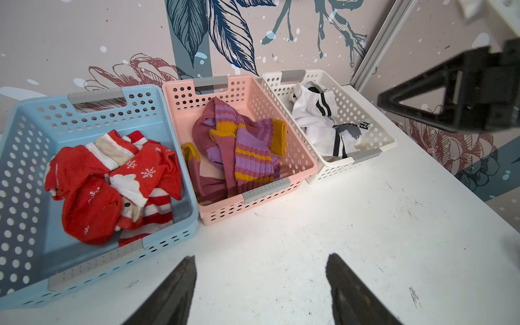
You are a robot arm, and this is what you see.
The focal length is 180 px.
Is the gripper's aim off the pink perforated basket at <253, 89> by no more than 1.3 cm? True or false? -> false
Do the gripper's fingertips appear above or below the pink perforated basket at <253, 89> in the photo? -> below
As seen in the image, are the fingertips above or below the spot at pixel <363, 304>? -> above
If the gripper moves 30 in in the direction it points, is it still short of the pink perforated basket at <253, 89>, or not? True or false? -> false
